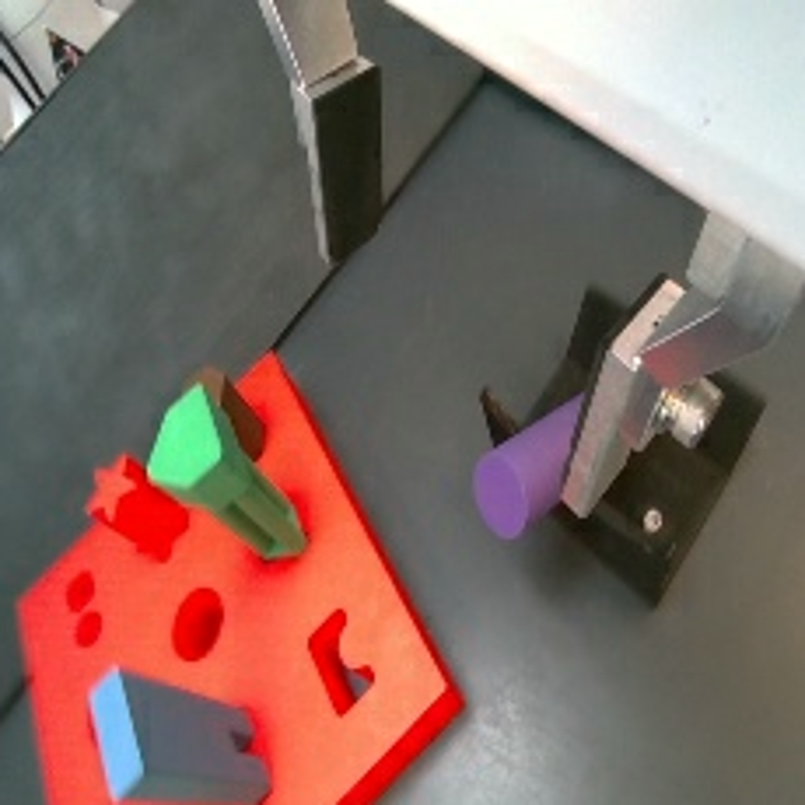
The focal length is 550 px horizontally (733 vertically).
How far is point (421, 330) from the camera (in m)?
0.438
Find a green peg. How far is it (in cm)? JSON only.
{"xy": [197, 460], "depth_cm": 25.8}
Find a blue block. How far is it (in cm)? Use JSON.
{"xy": [159, 743], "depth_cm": 23.0}
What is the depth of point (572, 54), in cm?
6.9
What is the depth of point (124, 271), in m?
0.425
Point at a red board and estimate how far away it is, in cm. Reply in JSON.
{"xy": [75, 638], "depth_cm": 36.9}
